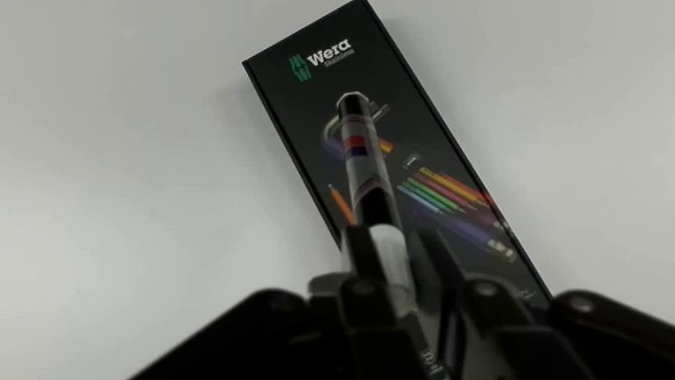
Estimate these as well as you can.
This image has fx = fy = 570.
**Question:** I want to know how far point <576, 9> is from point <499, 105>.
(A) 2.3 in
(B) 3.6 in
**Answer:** B

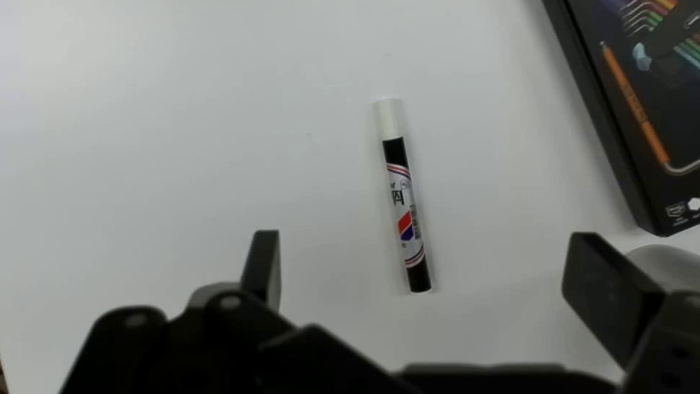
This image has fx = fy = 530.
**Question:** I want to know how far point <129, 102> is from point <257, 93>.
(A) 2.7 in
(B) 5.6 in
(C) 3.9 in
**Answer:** C

